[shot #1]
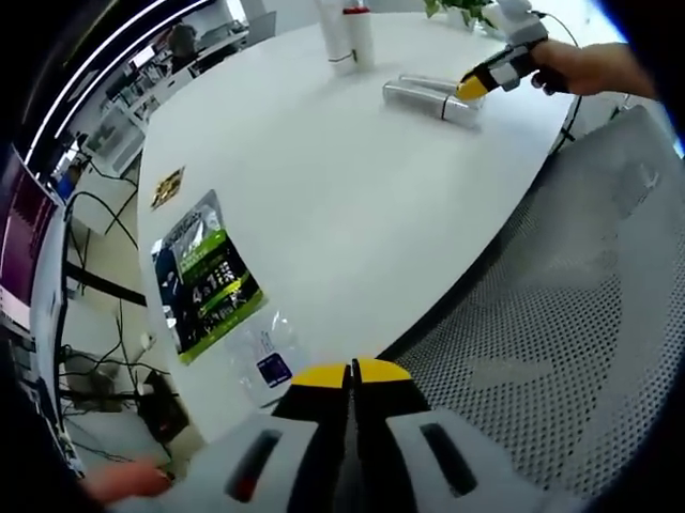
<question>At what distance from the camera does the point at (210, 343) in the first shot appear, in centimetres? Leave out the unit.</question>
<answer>16.2</answer>
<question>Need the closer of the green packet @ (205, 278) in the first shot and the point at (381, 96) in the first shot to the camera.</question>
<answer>green packet @ (205, 278) in the first shot</answer>
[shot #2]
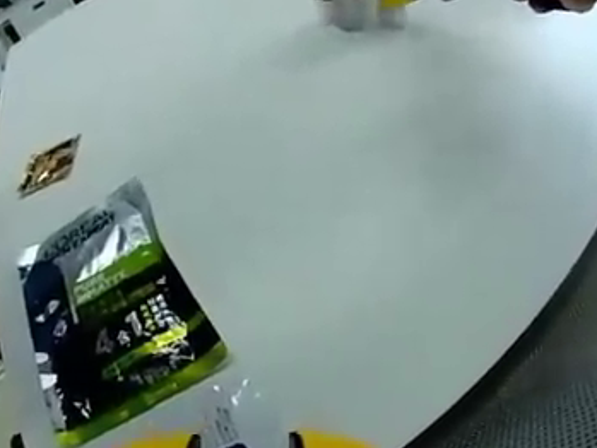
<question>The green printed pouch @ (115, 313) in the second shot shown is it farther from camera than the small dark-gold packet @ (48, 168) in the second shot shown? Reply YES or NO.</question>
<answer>NO</answer>
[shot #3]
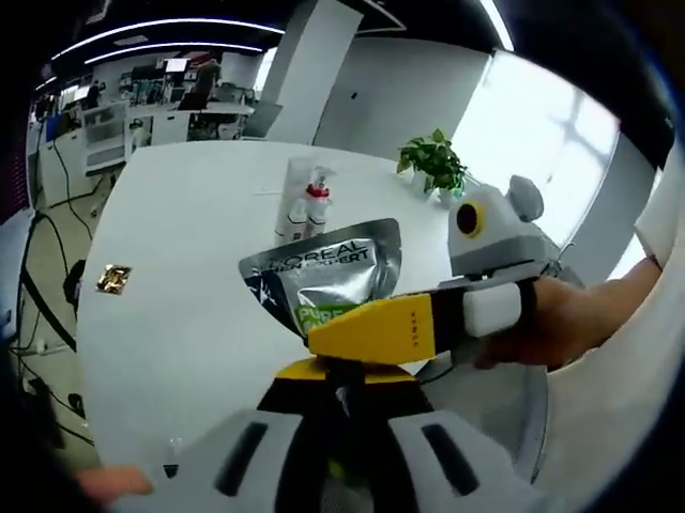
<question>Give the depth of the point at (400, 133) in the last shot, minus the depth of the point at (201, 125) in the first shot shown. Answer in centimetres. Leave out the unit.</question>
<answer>221.8</answer>
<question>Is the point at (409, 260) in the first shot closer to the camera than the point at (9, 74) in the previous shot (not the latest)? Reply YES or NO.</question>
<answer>YES</answer>
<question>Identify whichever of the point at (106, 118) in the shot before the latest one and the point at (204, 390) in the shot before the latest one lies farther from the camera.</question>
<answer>point at (106, 118) in the shot before the latest one</answer>
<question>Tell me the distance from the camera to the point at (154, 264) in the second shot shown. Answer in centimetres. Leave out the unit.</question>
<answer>20.6</answer>
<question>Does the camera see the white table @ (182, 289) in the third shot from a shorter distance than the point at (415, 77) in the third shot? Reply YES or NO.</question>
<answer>YES</answer>
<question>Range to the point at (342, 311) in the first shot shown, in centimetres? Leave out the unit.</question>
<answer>16.1</answer>
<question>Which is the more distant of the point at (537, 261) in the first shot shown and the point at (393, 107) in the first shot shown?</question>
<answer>point at (393, 107) in the first shot shown</answer>
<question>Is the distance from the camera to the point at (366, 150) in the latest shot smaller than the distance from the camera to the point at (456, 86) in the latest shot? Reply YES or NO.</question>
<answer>NO</answer>
